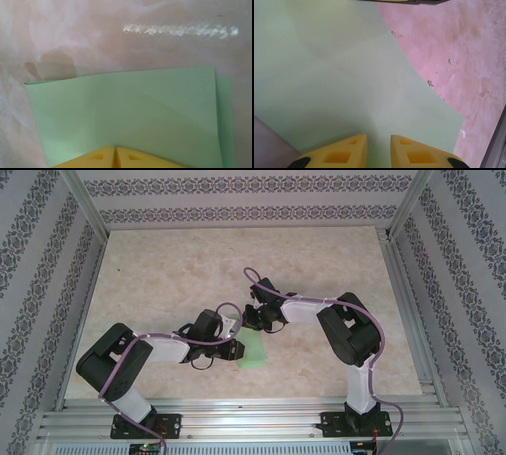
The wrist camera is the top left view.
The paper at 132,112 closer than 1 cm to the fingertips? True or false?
False.
